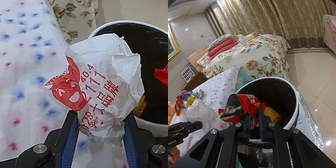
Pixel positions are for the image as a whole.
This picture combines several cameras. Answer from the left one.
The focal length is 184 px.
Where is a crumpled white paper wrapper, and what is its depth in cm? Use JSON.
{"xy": [104, 81], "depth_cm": 11.1}
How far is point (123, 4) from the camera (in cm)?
137.9
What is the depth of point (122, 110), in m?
0.107
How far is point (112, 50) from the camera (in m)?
0.119
